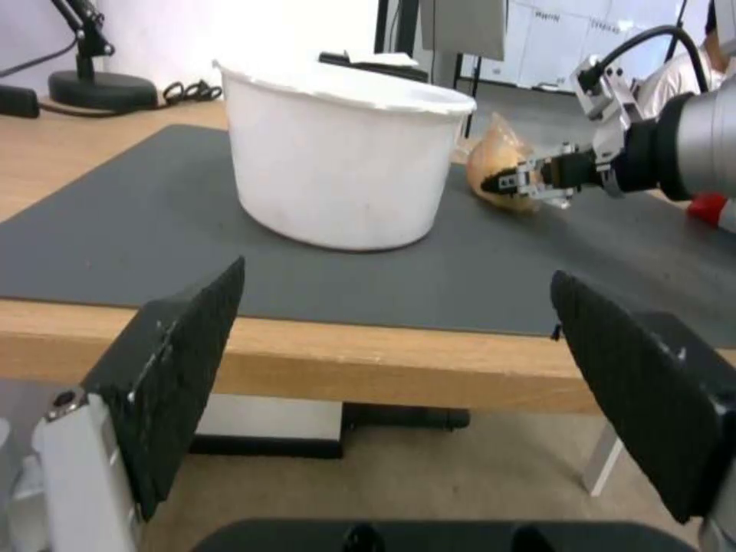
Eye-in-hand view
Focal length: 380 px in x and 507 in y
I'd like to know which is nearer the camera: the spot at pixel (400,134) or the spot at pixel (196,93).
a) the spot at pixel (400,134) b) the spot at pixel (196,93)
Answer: a
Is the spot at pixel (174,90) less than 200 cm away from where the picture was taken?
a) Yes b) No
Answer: a
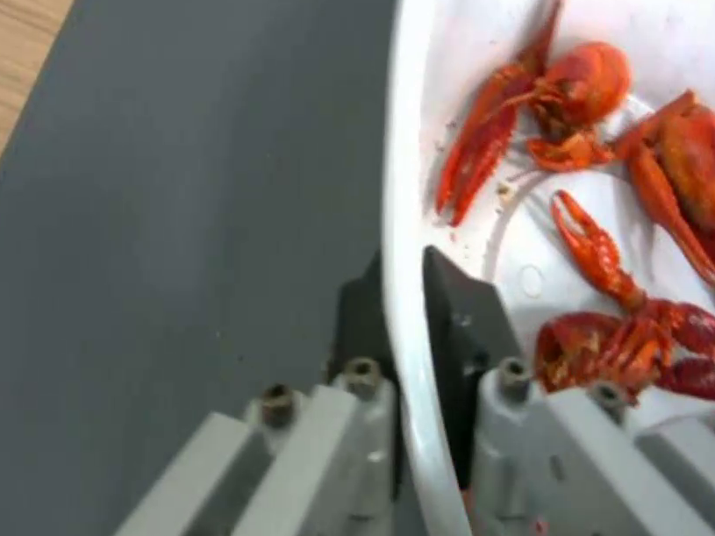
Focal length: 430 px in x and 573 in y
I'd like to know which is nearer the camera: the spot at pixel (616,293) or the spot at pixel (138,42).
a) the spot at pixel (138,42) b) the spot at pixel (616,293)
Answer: b
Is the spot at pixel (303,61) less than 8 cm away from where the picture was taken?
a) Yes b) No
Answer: b
